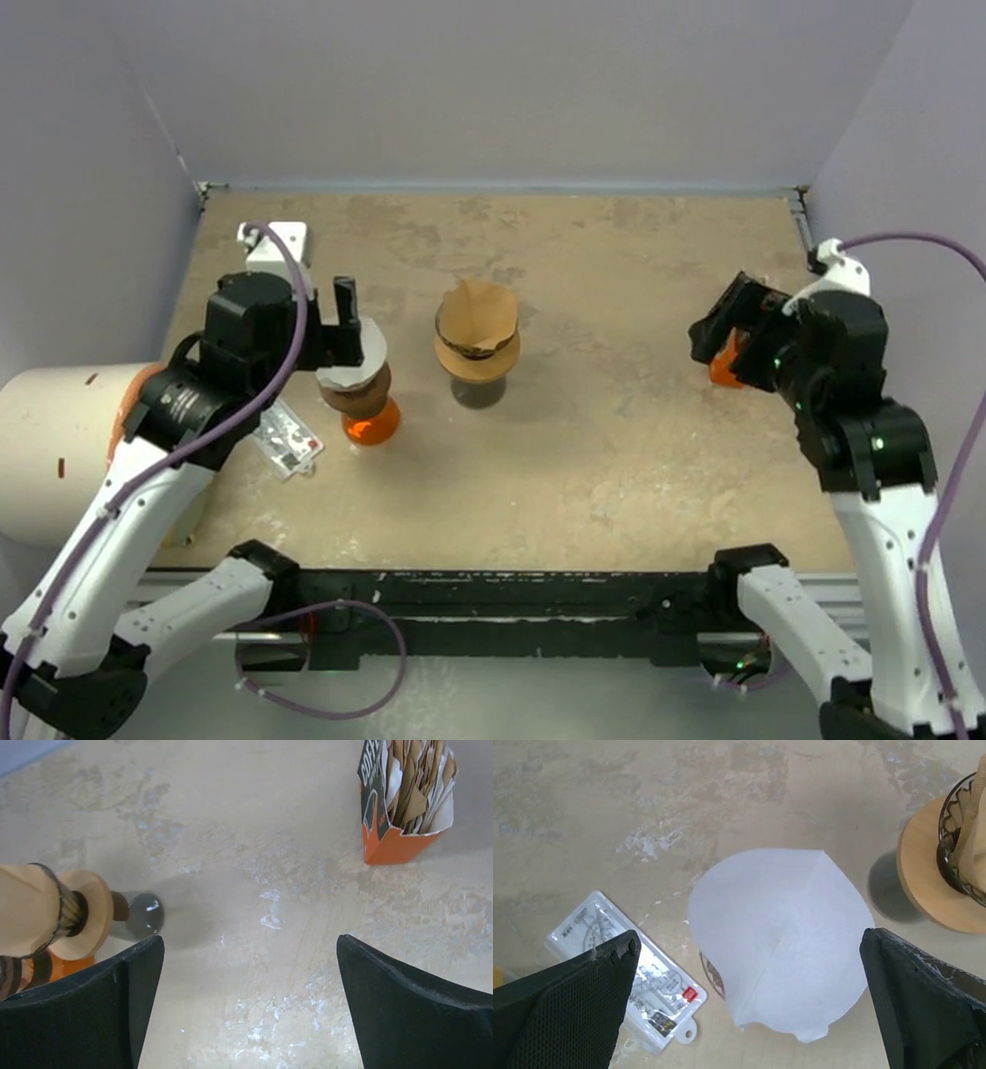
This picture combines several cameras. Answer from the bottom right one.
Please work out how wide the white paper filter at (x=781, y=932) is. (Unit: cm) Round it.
9

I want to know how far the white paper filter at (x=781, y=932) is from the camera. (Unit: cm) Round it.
22

